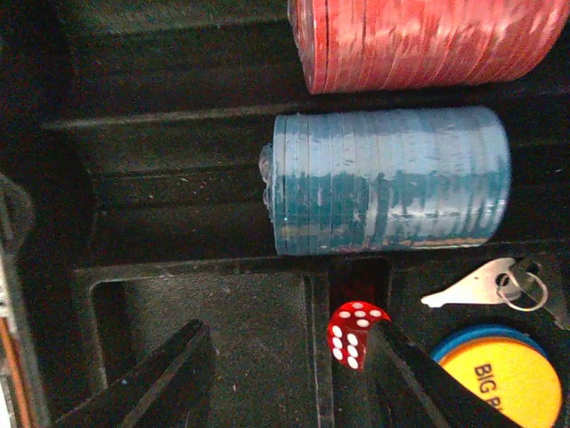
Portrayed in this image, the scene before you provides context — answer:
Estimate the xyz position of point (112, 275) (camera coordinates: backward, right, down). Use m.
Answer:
(-0.107, -0.053, 0.019)

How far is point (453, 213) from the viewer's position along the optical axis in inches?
3.29

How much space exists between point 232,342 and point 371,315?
5.4 cm

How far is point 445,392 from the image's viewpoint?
0.056 meters

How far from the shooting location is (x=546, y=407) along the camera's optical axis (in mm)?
125

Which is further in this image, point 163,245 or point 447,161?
point 163,245

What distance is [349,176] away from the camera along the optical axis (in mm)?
81

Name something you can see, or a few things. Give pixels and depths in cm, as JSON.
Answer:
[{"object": "small key", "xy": [481, 287], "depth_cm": 12.4}, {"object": "orange disc", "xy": [508, 384], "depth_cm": 12.4}, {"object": "red die", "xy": [356, 334], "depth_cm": 10.6}]

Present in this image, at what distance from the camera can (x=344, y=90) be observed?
0.309 ft

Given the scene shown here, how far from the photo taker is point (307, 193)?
81 mm

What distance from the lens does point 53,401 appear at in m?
0.104

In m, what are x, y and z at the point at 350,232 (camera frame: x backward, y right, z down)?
(-0.086, 0.016, 0.005)

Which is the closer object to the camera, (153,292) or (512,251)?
(512,251)

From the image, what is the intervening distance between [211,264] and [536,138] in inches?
4.38

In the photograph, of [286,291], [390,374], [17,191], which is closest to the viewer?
[390,374]

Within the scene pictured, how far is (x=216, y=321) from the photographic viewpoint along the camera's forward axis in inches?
5.06

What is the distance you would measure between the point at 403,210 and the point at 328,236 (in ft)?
0.063

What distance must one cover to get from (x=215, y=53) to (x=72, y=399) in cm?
11.9
